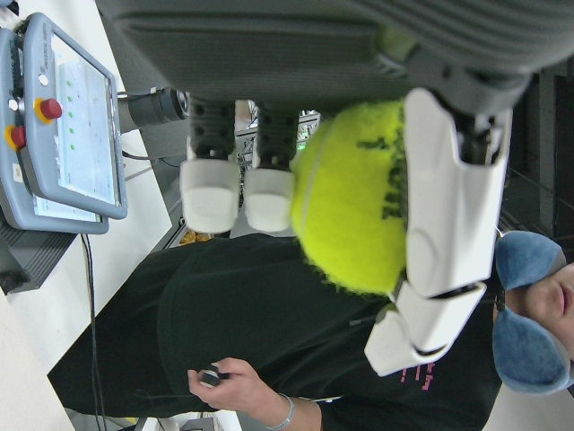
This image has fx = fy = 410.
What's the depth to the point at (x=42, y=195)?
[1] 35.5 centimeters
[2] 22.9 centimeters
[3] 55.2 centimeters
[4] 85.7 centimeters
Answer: [3]
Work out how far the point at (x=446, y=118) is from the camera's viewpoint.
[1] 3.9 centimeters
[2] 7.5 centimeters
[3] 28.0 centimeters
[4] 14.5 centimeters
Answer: [2]
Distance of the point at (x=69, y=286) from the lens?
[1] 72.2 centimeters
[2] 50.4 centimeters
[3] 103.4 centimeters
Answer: [1]
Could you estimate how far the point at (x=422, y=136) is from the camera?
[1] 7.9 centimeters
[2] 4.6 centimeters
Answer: [1]
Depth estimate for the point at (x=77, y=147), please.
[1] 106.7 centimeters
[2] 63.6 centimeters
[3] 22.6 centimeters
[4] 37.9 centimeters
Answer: [2]
